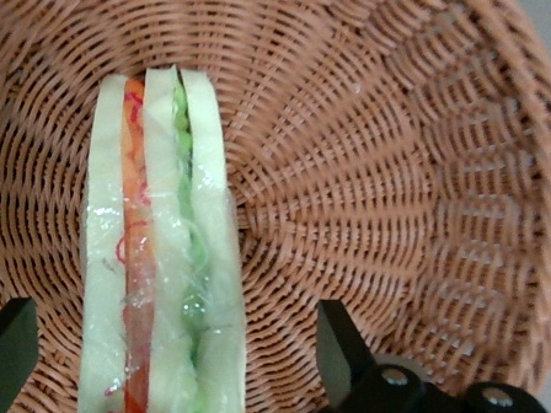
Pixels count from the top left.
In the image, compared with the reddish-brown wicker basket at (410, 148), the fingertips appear lower.
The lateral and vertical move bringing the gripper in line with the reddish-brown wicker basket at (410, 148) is 10.2cm right and 4.5cm up.
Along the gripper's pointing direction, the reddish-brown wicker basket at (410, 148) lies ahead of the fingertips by 6.3cm.
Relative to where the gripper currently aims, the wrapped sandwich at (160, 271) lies 0.5cm left and 1.8cm up.
